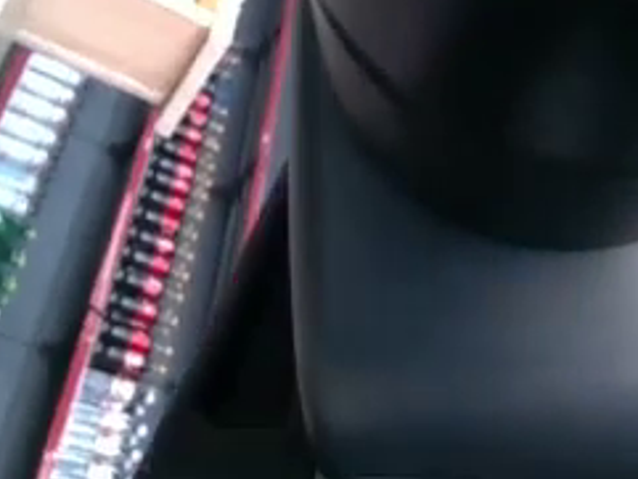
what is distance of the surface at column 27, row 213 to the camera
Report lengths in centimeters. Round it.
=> Around 229 centimeters
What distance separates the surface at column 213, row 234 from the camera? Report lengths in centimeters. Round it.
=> Around 255 centimeters
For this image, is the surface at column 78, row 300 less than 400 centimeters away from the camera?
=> Yes
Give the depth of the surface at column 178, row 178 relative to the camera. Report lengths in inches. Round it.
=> Around 102 inches
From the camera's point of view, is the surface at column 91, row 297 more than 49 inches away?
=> Yes
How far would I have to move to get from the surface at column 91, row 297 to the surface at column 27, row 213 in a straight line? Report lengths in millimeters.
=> Around 279 millimeters
